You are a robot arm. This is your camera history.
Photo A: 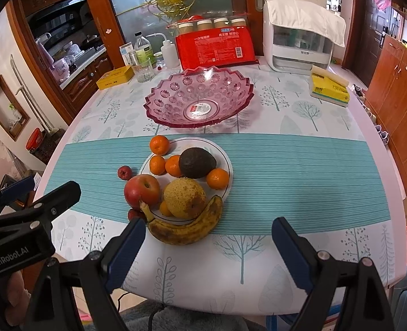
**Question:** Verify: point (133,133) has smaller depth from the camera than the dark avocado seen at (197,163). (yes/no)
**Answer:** No

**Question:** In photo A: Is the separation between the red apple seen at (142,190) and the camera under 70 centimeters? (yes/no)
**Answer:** Yes

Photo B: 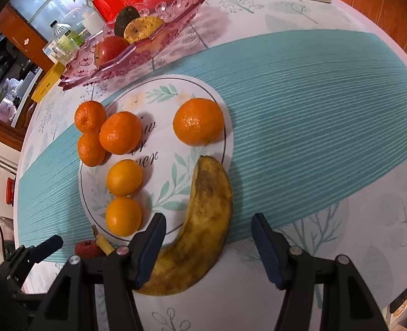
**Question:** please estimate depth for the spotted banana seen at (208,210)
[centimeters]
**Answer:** 10.7 centimeters

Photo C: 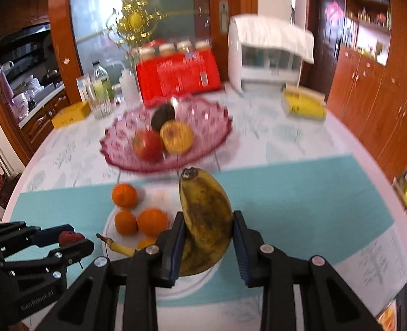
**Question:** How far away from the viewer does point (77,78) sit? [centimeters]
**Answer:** 56.5 centimeters

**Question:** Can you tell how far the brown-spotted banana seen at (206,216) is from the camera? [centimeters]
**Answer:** 10.0 centimeters

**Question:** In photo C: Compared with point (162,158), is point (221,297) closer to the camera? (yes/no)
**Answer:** Yes

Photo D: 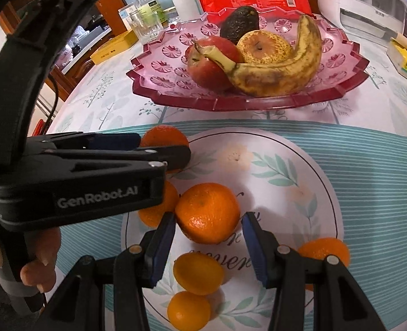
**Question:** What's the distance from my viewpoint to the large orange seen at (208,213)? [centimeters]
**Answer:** 10.7 centimeters

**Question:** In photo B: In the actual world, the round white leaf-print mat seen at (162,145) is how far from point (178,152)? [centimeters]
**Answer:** 2.1 centimeters

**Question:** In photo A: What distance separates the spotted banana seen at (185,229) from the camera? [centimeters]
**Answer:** 26.2 centimeters

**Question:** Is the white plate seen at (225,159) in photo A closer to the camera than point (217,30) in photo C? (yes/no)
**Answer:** Yes

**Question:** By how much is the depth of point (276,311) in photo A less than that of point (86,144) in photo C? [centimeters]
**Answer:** 24.4 centimeters

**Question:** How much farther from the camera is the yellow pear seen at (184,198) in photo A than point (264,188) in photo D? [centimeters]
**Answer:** 11.6 centimeters

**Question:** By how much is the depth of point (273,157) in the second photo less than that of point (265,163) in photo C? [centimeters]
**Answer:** 20.9 centimeters

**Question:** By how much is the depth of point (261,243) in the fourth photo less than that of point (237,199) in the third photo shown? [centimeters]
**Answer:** 20.5 centimeters

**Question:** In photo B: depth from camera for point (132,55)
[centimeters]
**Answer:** 15.1 centimeters

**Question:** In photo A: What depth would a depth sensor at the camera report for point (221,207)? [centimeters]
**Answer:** 28.0 centimeters

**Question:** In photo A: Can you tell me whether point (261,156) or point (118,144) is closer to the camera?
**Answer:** Point (261,156)

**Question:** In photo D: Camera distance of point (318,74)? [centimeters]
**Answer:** 14.7 centimeters

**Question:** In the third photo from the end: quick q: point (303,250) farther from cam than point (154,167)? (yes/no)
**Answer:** No

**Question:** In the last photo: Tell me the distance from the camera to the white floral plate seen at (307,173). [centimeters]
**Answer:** 13.2 centimeters

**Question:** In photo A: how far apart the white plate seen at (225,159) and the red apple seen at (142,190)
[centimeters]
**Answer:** 17.8 centimeters

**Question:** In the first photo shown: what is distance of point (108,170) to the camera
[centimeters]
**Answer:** 39.5 centimeters

